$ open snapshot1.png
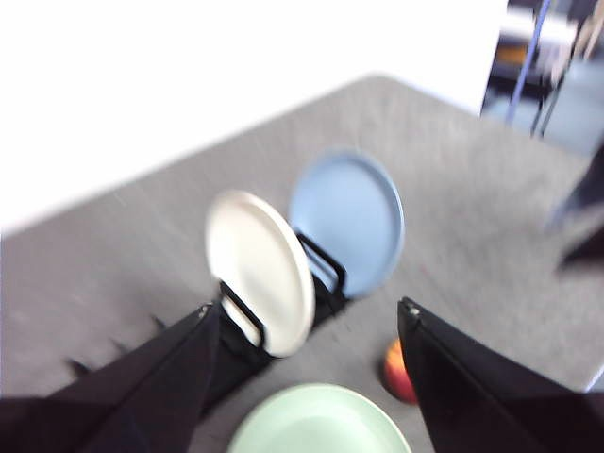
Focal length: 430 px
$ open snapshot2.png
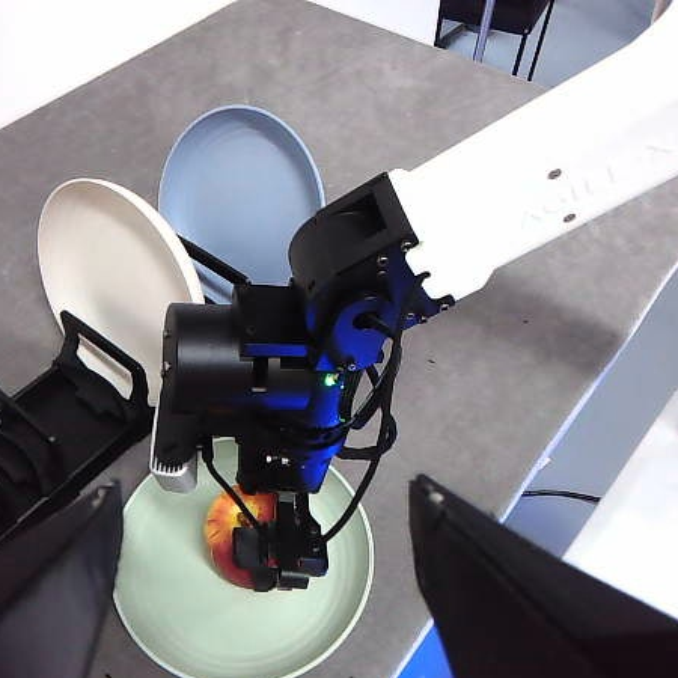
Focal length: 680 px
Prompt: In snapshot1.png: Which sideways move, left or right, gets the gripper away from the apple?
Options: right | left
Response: left

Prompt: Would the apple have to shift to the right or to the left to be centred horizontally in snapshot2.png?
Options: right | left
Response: right

